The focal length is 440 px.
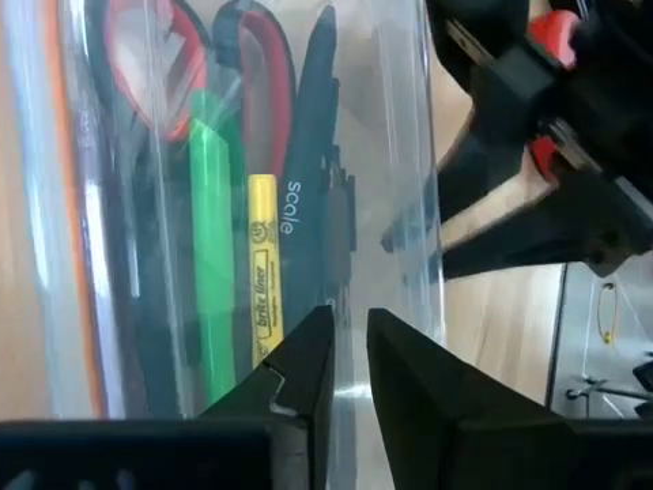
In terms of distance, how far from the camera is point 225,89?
0.154 m

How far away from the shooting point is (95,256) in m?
0.124

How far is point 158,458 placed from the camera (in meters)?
0.034

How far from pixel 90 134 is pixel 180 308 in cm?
5.9

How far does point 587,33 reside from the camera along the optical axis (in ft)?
0.495

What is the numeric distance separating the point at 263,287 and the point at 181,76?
0.076 meters

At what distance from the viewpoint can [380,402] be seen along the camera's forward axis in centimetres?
9.2

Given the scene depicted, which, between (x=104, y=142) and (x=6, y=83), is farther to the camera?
(x=104, y=142)

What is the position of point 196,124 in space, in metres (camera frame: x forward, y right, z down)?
(0.147, -0.044, -0.041)

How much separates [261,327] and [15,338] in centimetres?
7.4

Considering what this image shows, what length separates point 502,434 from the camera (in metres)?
0.047

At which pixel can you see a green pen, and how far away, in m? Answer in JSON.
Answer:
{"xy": [211, 259], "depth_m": 0.148}

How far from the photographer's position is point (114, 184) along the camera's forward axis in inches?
5.08

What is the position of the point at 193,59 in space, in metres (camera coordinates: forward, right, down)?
(0.146, -0.045, -0.062)

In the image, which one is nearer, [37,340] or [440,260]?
[37,340]

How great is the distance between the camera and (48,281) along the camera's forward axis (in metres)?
0.113

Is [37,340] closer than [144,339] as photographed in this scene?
Yes

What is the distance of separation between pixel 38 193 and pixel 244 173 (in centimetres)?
6.6
